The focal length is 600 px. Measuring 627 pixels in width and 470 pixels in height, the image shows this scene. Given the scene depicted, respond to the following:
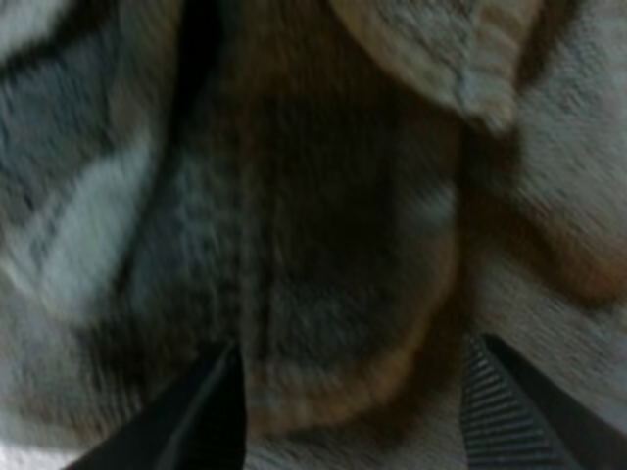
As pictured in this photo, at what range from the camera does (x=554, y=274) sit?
0.521ft

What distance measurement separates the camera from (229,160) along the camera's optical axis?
162 millimetres

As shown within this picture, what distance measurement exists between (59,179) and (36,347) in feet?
0.17

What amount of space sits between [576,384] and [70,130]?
0.15 metres

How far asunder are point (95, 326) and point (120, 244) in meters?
0.03

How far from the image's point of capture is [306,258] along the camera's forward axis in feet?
0.55

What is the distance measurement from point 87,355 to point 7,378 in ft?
0.08

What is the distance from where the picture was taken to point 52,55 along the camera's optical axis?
0.528 feet

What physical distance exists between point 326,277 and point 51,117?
0.09 meters

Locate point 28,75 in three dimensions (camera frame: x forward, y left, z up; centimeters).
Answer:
(16.2, 7.8, 4.5)

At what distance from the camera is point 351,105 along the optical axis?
161 mm

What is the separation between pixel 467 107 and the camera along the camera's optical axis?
0.509 feet

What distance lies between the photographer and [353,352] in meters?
0.16

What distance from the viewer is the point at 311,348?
165mm

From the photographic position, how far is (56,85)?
0.16m

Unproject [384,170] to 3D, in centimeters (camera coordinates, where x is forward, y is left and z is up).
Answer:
(16.3, -1.7, 2.0)

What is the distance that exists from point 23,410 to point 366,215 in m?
0.12

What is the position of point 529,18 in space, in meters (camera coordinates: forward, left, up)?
(0.152, -0.053, 0.057)
